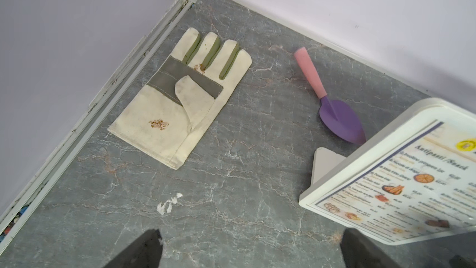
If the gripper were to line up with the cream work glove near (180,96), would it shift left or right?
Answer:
left
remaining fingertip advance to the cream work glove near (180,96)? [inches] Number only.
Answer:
10.2
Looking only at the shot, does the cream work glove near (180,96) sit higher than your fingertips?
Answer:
yes
